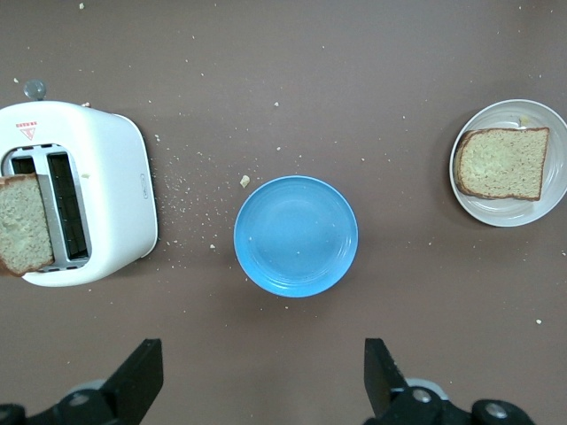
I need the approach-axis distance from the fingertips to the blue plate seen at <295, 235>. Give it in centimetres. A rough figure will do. 40 centimetres along the approach axis.
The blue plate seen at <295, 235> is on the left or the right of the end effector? right
